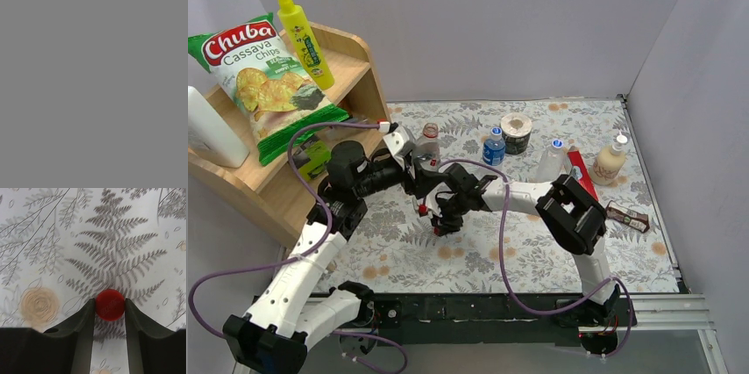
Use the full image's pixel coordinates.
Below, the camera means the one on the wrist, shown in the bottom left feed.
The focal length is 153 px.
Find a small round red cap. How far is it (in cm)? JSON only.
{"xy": [109, 306], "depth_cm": 14.1}
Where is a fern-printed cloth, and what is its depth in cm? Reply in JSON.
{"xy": [115, 239], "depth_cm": 15.3}
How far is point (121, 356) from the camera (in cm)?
15.8
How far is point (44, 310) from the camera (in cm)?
15.6
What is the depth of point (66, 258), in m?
0.154
